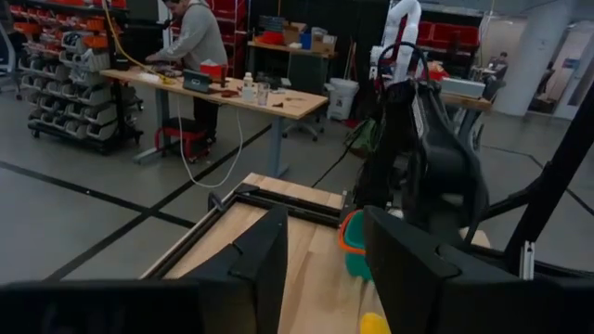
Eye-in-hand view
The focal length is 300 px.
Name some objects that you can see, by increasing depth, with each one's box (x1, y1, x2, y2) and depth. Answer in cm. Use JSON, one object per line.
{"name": "clear plastic bottle", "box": [242, 72, 255, 102], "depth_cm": 220.1}
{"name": "red box", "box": [200, 65, 227, 82], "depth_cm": 256.1}
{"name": "red step stool", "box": [154, 118, 210, 162], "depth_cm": 290.2}
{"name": "red box", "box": [433, 23, 479, 49], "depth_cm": 382.4}
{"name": "black office chair", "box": [283, 53, 331, 141], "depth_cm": 428.0}
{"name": "cardboard box", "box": [311, 34, 337, 54], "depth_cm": 440.4}
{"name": "cardboard box", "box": [283, 21, 306, 45], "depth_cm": 466.9}
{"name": "white trash bin", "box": [328, 78, 359, 121], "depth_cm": 472.1}
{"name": "black office chair", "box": [536, 69, 555, 96], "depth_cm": 538.9}

